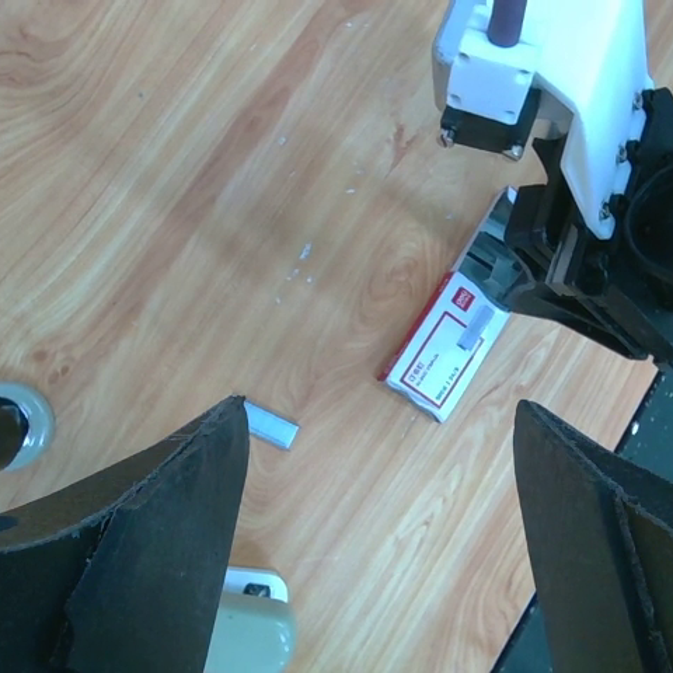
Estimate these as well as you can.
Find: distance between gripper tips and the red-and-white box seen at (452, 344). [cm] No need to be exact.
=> 16 cm.
